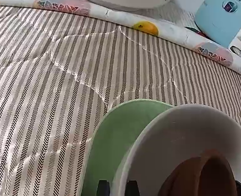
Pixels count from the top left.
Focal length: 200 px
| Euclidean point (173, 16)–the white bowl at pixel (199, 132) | 12.1 inches |
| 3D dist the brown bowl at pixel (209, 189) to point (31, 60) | 7.9 inches |
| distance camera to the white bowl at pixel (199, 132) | 5.0 inches |
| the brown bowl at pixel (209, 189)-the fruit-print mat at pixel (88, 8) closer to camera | the brown bowl |
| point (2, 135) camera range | 5.4 inches |
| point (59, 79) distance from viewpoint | 7.4 inches |
